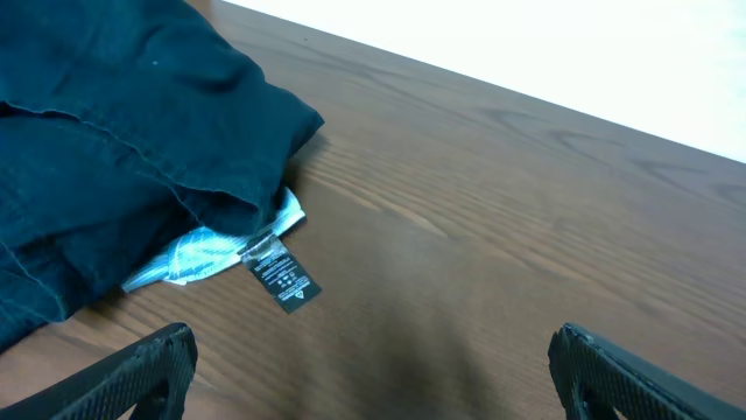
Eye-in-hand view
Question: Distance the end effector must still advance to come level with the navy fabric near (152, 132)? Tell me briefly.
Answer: 14.9 cm.

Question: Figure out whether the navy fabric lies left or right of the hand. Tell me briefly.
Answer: Left!

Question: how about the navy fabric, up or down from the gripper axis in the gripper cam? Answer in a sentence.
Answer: That's a move up.

